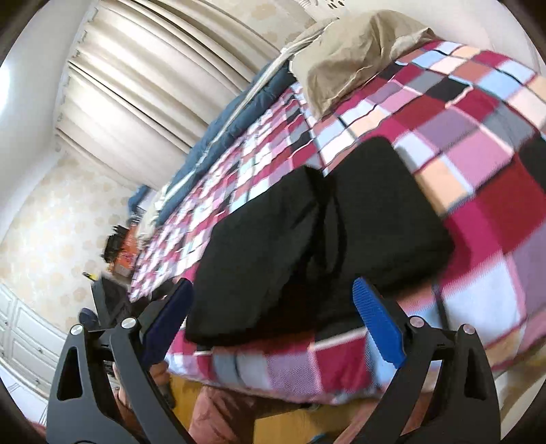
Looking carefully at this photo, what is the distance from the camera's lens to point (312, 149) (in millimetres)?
388

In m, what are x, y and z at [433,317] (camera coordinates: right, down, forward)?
(0.121, 0.074, 0.112)

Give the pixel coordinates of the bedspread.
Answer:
(478, 137)

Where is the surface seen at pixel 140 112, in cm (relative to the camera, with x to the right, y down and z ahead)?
(-121.0, -96.8, 142.9)

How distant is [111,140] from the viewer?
157.3 centimetres

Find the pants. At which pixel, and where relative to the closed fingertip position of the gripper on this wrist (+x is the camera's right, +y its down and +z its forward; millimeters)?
(314, 239), offset (38, -17, 71)

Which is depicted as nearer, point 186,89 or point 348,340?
point 348,340

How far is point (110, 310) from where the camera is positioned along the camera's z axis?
0.637 feet

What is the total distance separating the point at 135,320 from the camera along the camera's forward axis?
0.067m

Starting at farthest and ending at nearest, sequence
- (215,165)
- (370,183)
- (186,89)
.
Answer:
(186,89) → (215,165) → (370,183)

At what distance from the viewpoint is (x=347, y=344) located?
0.156 metres

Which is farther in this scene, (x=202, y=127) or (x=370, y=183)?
(x=202, y=127)

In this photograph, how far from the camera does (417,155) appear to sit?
0.184 metres

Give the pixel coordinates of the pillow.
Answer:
[358, 48]

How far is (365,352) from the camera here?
0.140m

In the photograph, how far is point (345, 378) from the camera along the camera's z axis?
14.1 centimetres

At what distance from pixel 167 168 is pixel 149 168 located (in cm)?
24.1

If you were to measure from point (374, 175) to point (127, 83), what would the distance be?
6.909 feet

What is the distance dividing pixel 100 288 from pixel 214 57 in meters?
1.680

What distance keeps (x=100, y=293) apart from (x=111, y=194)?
265.5cm
